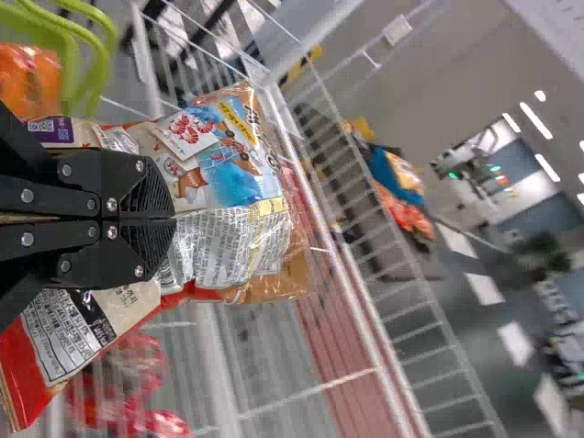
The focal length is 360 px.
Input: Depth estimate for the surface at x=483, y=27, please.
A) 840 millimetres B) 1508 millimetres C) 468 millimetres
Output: B)
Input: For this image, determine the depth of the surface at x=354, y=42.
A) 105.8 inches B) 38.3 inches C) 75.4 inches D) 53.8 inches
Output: C)
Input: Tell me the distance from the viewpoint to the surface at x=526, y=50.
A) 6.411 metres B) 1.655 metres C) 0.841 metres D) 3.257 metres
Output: B)
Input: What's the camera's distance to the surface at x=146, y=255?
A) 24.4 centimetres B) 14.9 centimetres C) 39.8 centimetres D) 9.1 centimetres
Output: B)
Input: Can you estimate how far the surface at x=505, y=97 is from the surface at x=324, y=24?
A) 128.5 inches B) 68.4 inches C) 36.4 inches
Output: B)
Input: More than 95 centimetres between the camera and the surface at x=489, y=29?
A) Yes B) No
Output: A)
